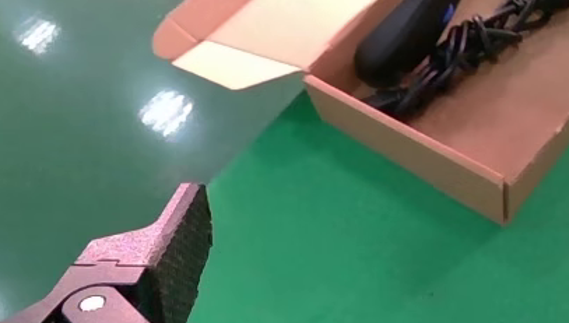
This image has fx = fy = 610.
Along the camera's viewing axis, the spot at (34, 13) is 72 cm out.
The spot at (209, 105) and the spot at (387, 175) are 19 cm apart.
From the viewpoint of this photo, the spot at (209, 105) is 56 cm away.
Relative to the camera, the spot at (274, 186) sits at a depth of 48 cm.
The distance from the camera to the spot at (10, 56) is 69 cm.
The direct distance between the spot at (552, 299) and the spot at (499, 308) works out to 3 cm.
